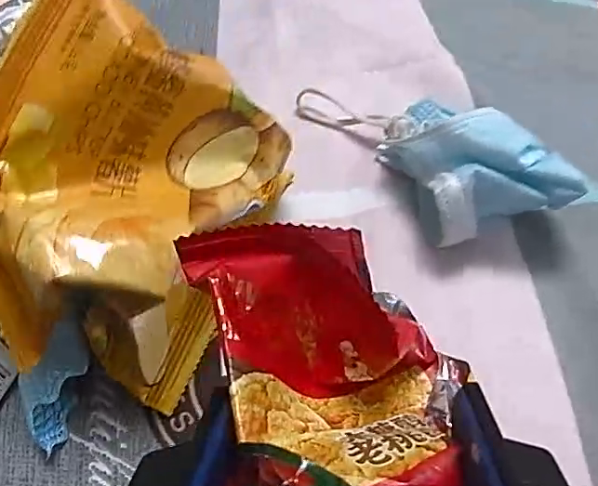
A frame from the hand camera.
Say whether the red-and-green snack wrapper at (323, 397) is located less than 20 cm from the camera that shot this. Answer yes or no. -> Yes
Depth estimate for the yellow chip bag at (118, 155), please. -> Around 17.4 cm
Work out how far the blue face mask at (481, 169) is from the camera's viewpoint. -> Around 20.4 cm
